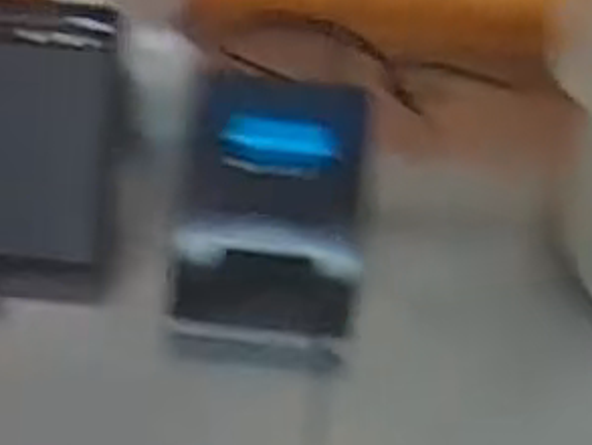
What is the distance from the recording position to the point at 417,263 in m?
0.87

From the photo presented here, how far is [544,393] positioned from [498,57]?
233mm

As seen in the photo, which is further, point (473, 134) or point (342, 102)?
point (473, 134)

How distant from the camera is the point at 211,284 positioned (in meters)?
0.70

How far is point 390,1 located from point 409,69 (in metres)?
0.05

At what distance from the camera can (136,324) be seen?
0.72 metres

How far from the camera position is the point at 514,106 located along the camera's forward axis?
32.43 inches

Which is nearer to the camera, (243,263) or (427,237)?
(243,263)

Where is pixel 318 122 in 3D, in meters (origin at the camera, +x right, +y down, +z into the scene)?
(0.013, -0.059, 0.716)

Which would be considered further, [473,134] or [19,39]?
[473,134]

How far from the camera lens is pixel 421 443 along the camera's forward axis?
2.894 ft

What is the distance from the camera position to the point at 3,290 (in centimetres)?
73.2

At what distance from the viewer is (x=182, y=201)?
2.386ft

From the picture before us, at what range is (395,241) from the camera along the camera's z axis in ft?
2.87

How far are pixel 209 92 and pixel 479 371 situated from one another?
0.29m

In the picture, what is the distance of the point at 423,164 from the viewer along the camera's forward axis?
862 mm

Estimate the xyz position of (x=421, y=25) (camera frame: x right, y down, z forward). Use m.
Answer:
(0.085, -0.135, 0.830)

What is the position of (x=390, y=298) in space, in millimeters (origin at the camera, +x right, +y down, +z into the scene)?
(69, 55, 879)

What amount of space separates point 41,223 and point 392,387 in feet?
0.98

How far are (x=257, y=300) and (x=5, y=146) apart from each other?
181 mm

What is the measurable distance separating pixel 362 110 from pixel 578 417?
0.28m
